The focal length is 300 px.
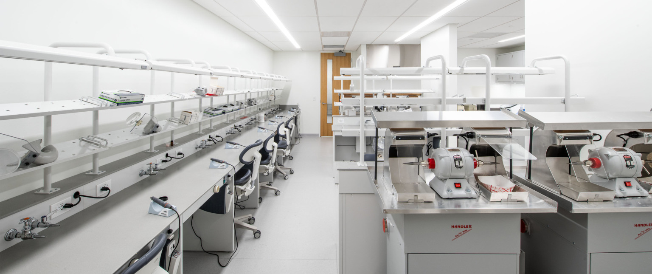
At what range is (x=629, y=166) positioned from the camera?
143cm

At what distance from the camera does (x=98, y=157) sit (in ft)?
6.23

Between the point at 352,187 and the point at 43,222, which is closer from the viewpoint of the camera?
the point at 43,222

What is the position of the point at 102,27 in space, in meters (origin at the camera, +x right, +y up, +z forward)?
(-1.52, 0.74, 2.07)

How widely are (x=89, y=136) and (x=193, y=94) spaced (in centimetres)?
98

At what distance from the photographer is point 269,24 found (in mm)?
4793

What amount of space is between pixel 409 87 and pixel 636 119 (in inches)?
214

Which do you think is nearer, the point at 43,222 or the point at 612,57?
the point at 43,222

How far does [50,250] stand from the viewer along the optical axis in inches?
47.6

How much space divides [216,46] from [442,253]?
3.80 m

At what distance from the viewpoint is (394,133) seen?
155 cm

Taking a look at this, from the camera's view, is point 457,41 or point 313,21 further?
point 457,41

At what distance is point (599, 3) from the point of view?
82.6 inches

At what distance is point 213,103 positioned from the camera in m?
3.98

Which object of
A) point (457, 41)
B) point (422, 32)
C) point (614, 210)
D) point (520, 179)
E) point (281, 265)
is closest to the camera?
point (614, 210)

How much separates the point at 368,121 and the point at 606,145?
2533mm

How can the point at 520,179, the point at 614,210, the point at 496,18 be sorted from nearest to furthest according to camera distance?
the point at 614,210 → the point at 520,179 → the point at 496,18

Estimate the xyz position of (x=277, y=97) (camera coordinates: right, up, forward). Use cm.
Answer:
(-127, 103, 791)

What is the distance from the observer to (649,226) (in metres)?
1.41

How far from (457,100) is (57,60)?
79.3 inches

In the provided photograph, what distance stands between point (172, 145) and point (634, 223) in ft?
10.3

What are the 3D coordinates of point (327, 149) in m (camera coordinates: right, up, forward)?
(0.03, -0.27, 6.60)

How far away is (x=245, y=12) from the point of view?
13.1 feet
